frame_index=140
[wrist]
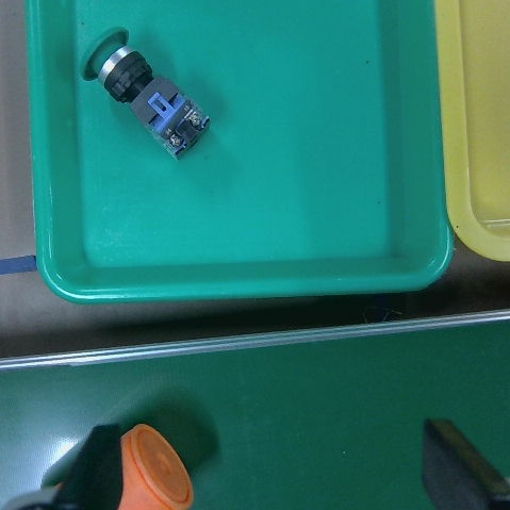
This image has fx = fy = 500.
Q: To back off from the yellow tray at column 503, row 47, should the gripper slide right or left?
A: left
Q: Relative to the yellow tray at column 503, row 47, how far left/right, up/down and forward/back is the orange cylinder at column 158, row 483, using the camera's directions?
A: 20.8 cm to the left, 24.0 cm down, 8.4 cm back
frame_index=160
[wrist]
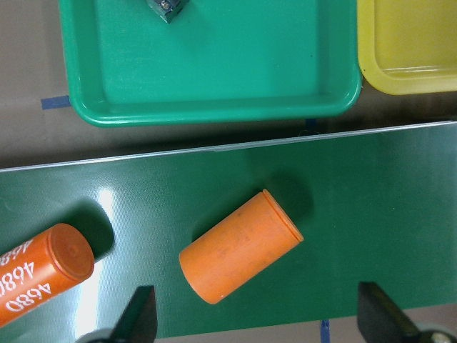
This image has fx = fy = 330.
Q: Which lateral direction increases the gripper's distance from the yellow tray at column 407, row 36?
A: left
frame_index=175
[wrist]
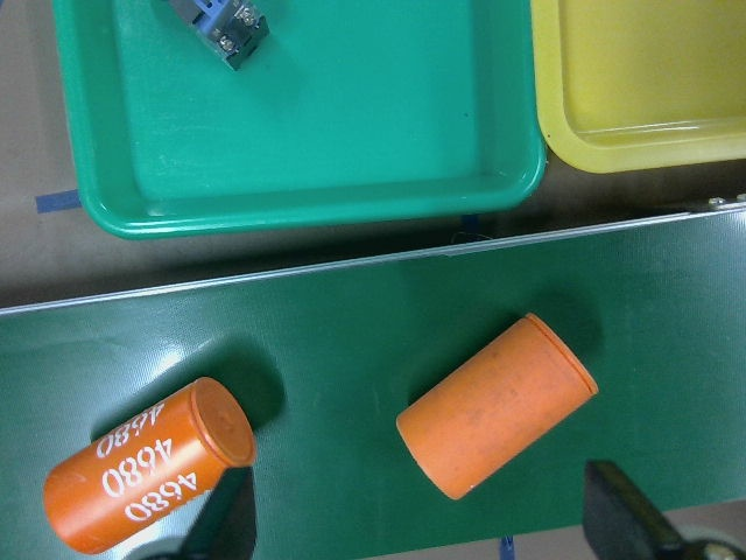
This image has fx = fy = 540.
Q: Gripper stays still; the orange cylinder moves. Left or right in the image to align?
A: right
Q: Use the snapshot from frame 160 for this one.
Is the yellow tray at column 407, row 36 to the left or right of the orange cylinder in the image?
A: right
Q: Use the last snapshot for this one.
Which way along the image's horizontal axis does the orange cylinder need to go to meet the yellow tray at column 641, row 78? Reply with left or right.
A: right
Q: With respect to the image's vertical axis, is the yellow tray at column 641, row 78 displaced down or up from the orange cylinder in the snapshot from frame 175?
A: up
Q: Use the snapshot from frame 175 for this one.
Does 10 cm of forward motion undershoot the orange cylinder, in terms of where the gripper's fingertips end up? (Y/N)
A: N
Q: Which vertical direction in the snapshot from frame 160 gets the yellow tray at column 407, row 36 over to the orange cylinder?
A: down
